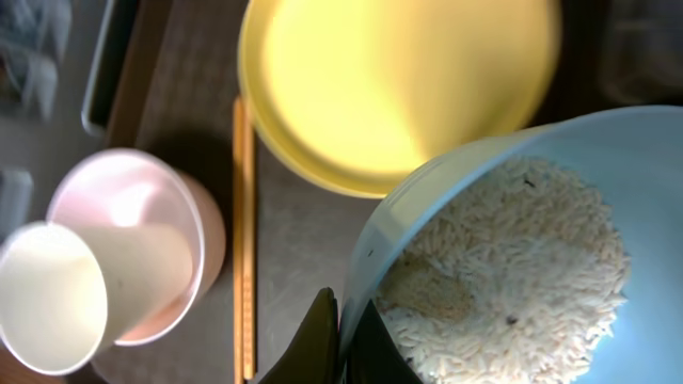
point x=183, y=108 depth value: 25.9 cm
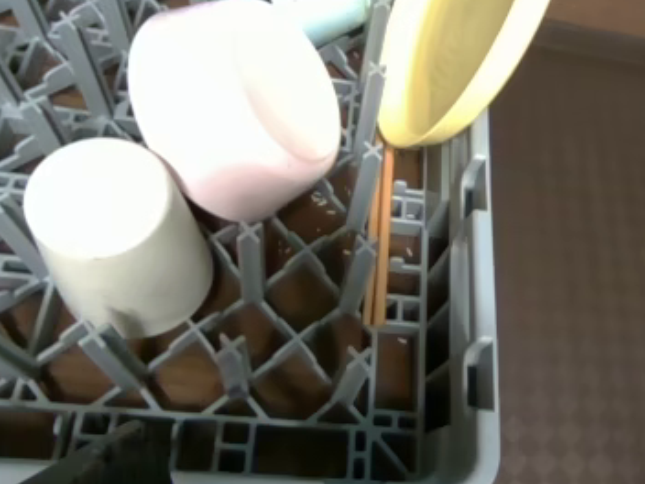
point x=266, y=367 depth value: 32.7 cm
